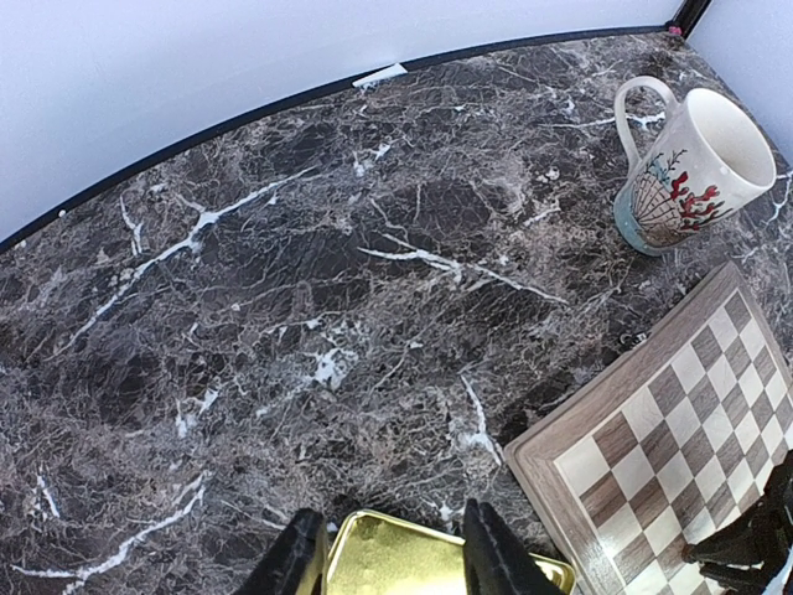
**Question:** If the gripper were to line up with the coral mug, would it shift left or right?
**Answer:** right

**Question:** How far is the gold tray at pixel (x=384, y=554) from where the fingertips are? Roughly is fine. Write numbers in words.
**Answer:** one hundred ninety-eight millimetres

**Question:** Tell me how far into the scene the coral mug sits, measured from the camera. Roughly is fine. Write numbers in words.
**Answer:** two hundred nineteen millimetres

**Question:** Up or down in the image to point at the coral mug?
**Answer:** up

